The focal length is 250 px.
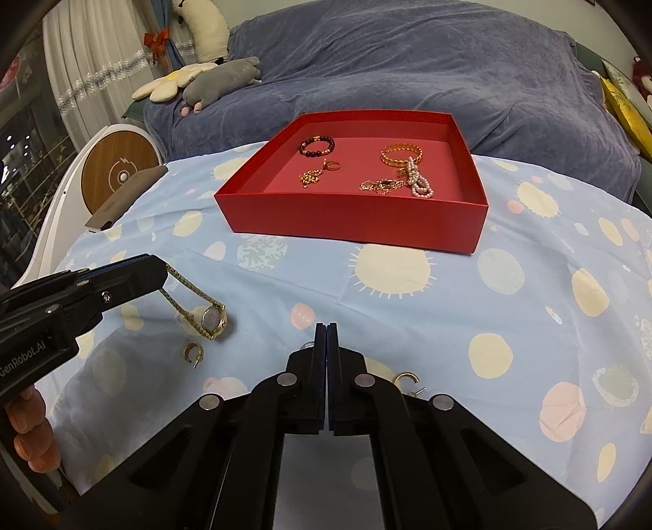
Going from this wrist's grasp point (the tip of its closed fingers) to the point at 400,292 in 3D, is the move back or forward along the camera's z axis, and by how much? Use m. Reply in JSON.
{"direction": "forward", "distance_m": 0.048}

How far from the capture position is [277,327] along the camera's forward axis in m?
0.17

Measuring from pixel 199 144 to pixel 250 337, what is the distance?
105.7 centimetres

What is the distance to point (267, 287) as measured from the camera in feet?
0.65

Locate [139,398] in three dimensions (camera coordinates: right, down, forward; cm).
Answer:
(-15.5, 11.2, 14.2)

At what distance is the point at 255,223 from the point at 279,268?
56 millimetres

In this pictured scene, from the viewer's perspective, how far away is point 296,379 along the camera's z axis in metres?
0.08

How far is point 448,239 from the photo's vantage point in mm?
180

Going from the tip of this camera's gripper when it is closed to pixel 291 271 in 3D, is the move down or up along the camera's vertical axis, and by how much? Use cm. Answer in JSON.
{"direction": "up", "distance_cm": 3.1}

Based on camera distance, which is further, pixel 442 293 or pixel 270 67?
pixel 270 67

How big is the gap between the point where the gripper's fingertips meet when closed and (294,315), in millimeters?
55

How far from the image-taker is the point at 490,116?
52.9 centimetres

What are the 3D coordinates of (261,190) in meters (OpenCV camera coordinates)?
(-0.080, -0.091, 0.293)

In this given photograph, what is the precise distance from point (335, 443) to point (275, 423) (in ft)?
0.27

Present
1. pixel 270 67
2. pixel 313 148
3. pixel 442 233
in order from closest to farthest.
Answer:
1. pixel 442 233
2. pixel 313 148
3. pixel 270 67

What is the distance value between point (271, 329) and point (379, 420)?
125 millimetres

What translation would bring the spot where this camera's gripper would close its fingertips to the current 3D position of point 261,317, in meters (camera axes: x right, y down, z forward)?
(-0.050, 0.003, 0.052)

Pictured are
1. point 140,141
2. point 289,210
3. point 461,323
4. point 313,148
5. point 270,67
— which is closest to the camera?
point 461,323

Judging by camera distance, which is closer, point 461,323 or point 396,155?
point 461,323

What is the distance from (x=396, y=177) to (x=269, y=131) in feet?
2.32

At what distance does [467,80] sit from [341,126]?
2.453 feet

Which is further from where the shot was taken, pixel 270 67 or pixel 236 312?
pixel 270 67

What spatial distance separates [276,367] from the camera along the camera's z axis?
0.15 m

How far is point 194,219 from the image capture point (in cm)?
28.6

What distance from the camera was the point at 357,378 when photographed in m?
0.08

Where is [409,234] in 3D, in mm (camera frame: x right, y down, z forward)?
(66, -24, 189)

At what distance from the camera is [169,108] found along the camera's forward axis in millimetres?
882
